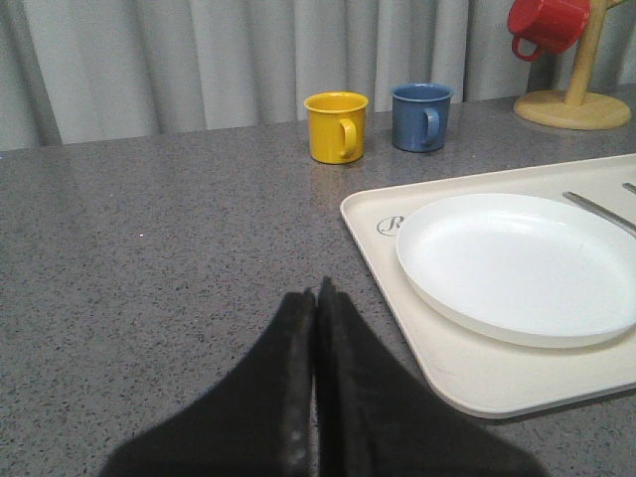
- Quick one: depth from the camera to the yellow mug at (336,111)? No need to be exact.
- That's 55 cm.
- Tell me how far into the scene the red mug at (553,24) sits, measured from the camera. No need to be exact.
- Roughly 62 cm.
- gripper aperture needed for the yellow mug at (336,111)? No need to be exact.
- Around 7 cm, I'd say.
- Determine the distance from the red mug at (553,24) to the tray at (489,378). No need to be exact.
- Approximately 50 cm.
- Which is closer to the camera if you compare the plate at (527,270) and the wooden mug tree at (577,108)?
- The plate, by the look of it.
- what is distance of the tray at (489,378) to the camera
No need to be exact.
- The camera is 30 cm from the tray at (489,378).
